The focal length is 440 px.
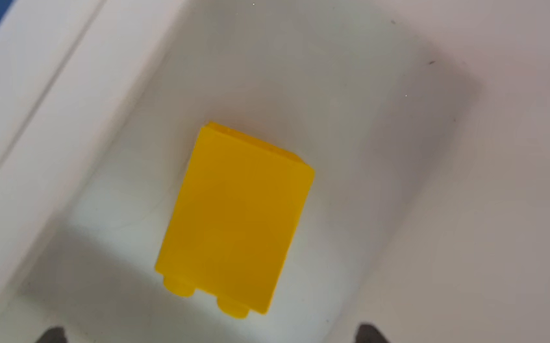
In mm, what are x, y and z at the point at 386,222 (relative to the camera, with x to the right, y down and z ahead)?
(38, 15, 168)

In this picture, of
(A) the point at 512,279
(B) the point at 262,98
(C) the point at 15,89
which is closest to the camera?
(C) the point at 15,89

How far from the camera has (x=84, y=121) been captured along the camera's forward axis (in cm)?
6.4

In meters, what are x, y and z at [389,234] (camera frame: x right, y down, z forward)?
(0.039, 0.019, 0.169)

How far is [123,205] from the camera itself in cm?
14.2

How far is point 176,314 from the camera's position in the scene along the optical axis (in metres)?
0.153

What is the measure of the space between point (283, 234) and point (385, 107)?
6.4 cm

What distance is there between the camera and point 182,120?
142 millimetres

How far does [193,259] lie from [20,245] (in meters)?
0.057

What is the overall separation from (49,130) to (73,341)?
0.332 ft

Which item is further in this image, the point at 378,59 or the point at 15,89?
the point at 378,59

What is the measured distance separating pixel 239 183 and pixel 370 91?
0.215ft

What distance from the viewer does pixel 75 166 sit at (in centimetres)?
6.5

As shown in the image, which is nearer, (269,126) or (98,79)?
(98,79)

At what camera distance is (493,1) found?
11.6cm

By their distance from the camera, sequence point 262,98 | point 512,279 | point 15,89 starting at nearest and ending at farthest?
point 15,89
point 512,279
point 262,98

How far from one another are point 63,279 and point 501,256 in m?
0.128

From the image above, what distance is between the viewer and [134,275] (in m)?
0.147

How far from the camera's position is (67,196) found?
0.229ft

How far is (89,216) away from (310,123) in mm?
80

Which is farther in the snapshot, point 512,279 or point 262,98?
point 262,98

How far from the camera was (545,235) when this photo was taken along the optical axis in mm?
122

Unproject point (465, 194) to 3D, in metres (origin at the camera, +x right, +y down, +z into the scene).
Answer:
(0.058, 0.005, 0.152)
